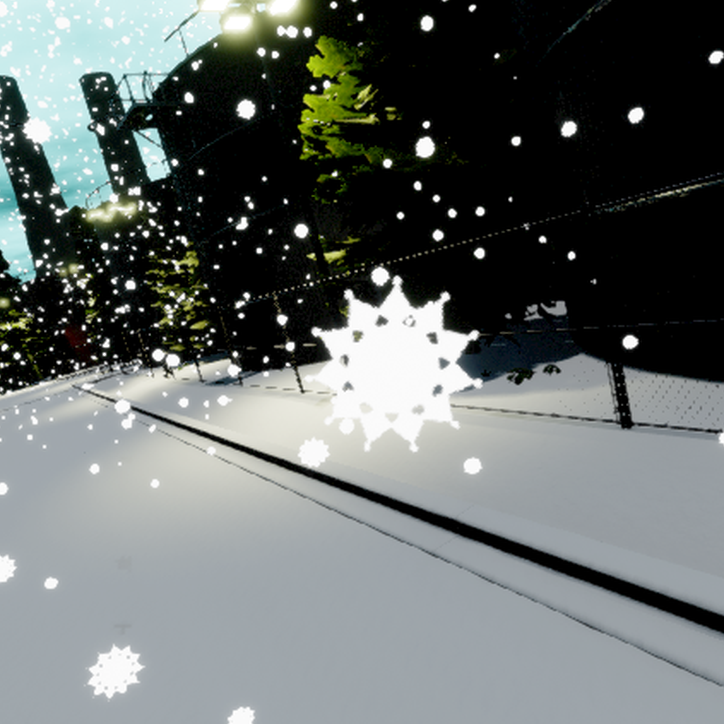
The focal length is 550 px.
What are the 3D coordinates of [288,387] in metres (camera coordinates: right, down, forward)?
(-2.44, 0.90, 18.07)

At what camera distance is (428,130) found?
13913 millimetres

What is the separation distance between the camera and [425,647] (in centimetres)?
458

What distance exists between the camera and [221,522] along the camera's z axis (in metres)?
8.49

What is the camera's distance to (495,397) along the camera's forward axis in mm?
10844

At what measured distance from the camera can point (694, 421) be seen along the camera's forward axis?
739 cm

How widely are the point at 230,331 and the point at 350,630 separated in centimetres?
2044

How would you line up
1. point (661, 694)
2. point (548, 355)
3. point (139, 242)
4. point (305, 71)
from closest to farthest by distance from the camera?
point (661, 694) → point (548, 355) → point (305, 71) → point (139, 242)

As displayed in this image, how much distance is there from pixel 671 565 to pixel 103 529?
893 centimetres

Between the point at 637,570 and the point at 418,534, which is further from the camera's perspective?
the point at 418,534

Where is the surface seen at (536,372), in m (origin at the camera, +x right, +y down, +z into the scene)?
(3.66, 0.25, 11.55)

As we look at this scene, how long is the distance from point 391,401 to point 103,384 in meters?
45.8

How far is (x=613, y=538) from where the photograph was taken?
576 centimetres

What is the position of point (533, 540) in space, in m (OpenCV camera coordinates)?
(1.66, 1.74, 5.25)

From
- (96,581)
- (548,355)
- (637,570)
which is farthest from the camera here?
(548,355)

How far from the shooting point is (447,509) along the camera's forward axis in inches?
250

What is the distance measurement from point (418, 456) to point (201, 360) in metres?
30.5

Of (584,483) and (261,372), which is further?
(261,372)

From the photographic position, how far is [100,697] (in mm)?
5041

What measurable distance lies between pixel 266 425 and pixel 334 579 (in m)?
8.93

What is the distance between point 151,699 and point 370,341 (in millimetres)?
5552

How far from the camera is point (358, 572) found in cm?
604

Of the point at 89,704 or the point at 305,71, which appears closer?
the point at 89,704
